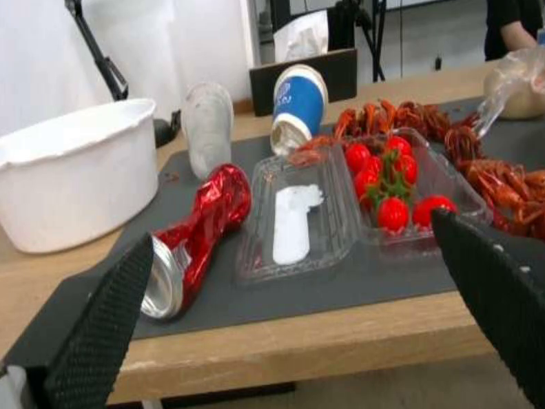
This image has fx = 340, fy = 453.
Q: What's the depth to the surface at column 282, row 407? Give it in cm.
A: 110.4 cm
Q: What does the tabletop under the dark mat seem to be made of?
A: Light-coloured wood
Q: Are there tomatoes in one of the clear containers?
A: Yes, there are small red tomatoes in a clear container.
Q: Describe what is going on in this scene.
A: A cluttered table with a dark mat holds a white tub, crumpled drink containers, clear plastic trays and a pile of reddish crayfish or their shells. Two dark, textured gripper fingers reach in from the bottom corners. A tissue box stands toward the back, and part of a person is visible at the upper right.
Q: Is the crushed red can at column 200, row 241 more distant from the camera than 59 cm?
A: No
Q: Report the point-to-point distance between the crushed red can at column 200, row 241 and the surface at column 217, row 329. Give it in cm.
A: 6.6 cm
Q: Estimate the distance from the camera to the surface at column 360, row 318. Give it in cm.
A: 24.9 cm
